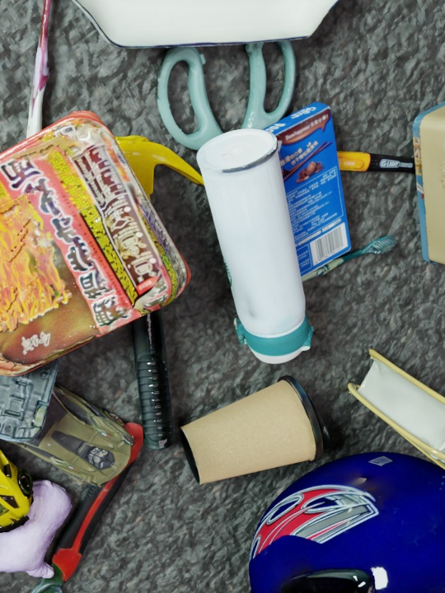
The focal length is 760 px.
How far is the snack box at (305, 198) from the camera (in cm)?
71.1
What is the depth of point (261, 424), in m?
0.724
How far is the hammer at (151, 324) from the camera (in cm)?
68.8
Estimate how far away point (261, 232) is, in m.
0.644
